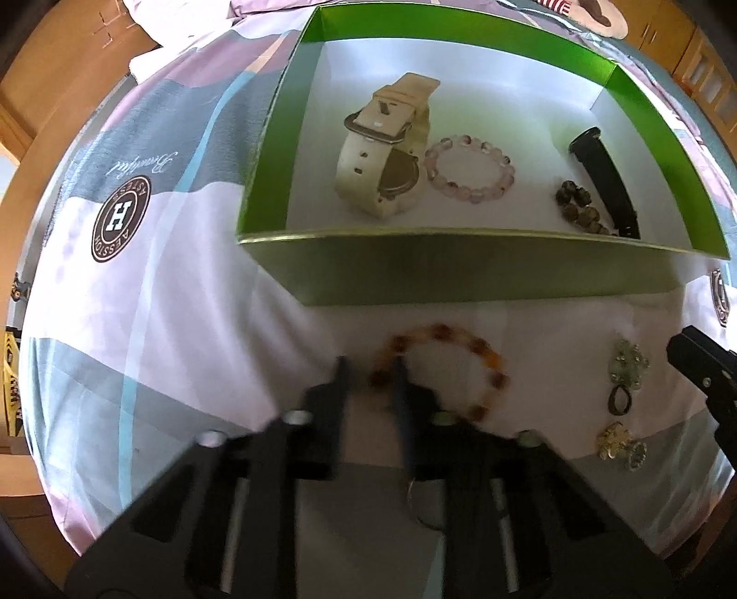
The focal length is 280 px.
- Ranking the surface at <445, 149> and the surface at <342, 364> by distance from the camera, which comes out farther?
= surface at <445, 149>
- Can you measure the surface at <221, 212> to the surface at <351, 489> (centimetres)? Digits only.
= 16.6
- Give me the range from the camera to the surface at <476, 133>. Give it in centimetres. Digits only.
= 16.3
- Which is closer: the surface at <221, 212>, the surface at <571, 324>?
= surface at <571, 324>
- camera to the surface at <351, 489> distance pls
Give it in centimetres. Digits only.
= 10.9
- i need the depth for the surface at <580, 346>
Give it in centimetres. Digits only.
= 12.2
